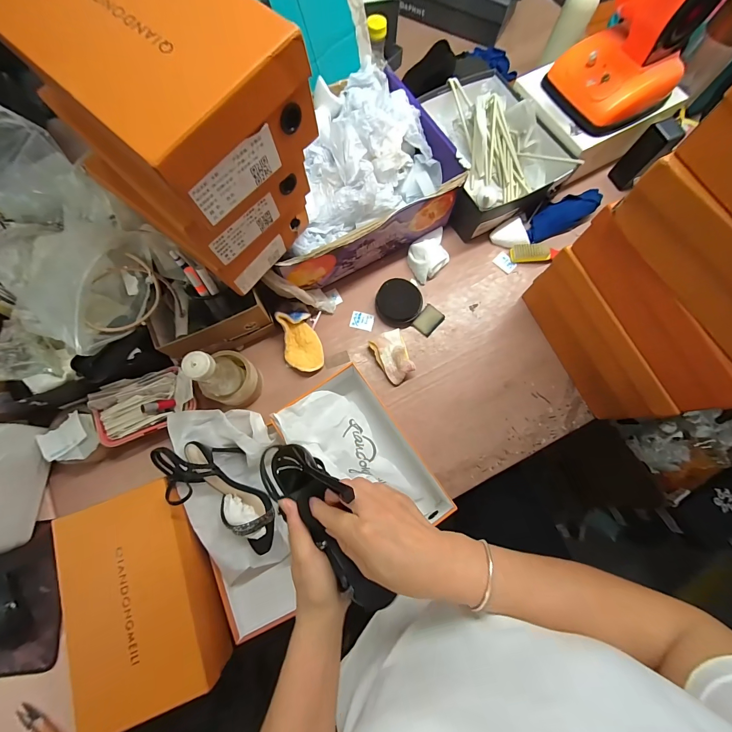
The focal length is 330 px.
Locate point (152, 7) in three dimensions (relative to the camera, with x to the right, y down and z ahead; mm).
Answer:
(-190, -319, 292)

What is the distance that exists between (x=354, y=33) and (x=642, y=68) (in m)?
0.518

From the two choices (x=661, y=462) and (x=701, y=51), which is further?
(x=661, y=462)

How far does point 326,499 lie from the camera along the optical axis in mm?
335

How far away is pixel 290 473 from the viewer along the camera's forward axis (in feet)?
1.181

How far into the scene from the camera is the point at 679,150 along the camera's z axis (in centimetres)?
33.4

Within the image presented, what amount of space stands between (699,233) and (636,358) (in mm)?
189

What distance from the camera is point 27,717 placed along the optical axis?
18.98 inches

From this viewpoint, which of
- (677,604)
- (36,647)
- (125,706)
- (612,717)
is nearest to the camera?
(612,717)

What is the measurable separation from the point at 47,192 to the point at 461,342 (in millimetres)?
765

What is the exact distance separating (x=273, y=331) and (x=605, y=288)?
1.824 ft

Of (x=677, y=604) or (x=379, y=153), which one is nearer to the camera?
(x=677, y=604)

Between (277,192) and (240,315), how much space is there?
0.801ft

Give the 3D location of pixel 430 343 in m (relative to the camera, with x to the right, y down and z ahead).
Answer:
(0.130, -0.045, 0.661)

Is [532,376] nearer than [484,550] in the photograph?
No

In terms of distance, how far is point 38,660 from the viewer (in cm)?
50.4

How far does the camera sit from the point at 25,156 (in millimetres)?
495

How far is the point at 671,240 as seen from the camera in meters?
0.369

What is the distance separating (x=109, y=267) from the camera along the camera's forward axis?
0.510m

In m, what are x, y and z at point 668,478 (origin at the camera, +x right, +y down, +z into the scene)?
(0.825, 0.305, 0.892)

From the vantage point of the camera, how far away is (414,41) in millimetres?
890

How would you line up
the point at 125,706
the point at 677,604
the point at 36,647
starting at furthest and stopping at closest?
1. the point at 36,647
2. the point at 125,706
3. the point at 677,604

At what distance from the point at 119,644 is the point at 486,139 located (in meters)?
1.087
